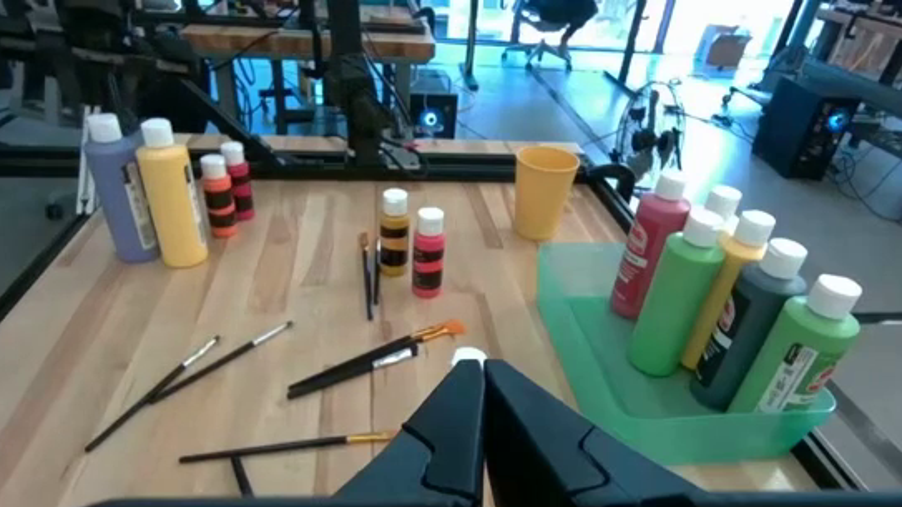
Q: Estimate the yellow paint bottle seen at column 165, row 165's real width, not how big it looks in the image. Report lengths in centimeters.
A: 5.0
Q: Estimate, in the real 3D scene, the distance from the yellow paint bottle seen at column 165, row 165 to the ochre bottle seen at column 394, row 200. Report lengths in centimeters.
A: 23.8
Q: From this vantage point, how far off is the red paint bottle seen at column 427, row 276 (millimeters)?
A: 582
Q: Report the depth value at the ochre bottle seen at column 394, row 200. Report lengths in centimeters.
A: 58.3
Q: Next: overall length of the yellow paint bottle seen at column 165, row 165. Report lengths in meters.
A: 0.161
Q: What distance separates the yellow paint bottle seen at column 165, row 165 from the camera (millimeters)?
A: 550
